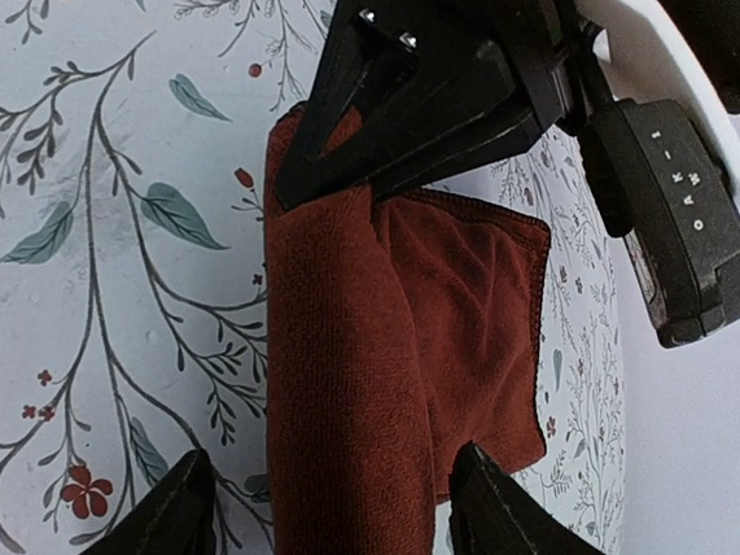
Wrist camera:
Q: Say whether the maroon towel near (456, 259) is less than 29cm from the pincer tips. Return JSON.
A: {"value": true}
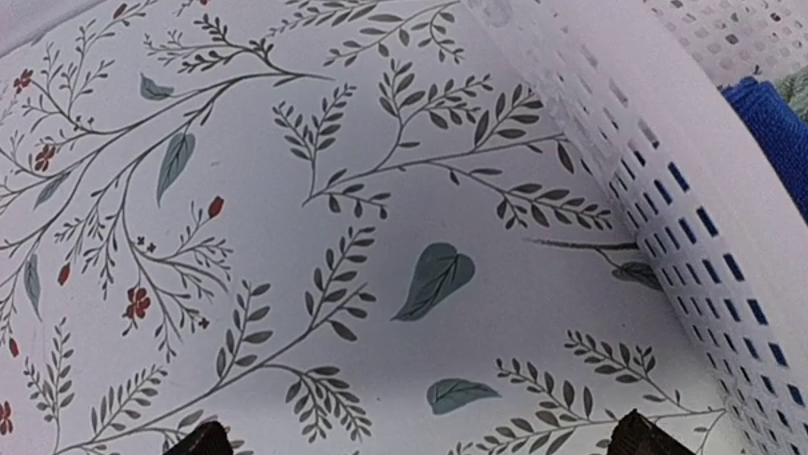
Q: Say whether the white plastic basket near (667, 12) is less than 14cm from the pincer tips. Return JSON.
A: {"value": false}
